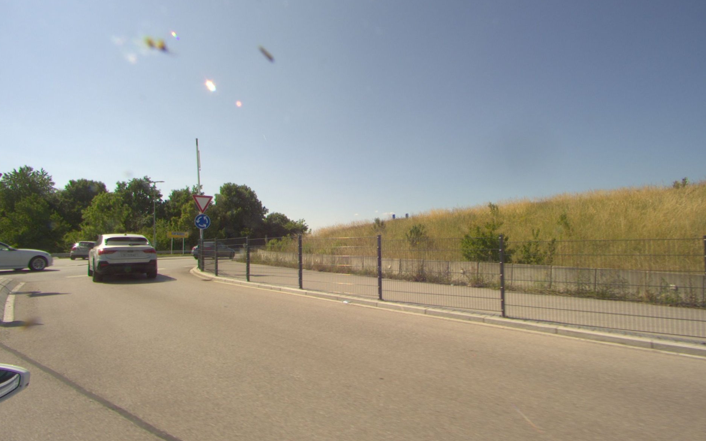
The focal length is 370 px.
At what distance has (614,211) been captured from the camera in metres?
15.8

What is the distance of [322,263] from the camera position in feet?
55.2

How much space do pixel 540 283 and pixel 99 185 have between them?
261 feet

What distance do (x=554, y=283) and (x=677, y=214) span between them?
930cm

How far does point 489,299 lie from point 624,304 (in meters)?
3.01

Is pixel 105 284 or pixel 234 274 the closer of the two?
pixel 105 284

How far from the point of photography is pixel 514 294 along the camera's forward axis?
31.5ft

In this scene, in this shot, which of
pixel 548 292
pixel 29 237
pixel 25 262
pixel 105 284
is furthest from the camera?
pixel 29 237

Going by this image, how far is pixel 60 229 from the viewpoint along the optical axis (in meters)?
56.6

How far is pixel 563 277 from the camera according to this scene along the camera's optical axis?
968 cm

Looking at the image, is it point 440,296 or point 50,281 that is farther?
point 50,281

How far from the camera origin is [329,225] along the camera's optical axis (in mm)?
30766

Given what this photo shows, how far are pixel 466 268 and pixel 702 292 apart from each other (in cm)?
540

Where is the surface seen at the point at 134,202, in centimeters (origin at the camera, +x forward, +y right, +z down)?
(7268, -4284, -340)

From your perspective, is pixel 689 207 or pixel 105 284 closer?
pixel 105 284

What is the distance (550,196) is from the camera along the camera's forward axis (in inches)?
912

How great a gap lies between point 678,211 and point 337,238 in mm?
16471

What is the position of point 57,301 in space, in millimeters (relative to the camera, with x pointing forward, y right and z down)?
(8143, -6514, 1731)

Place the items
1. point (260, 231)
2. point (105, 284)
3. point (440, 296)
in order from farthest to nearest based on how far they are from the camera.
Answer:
1. point (260, 231)
2. point (105, 284)
3. point (440, 296)

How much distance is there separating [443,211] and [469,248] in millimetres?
12605

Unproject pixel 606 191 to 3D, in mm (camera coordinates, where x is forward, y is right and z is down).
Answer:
(19989, 13778, -1531)

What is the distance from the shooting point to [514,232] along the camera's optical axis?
1624cm

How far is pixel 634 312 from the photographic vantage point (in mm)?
7292
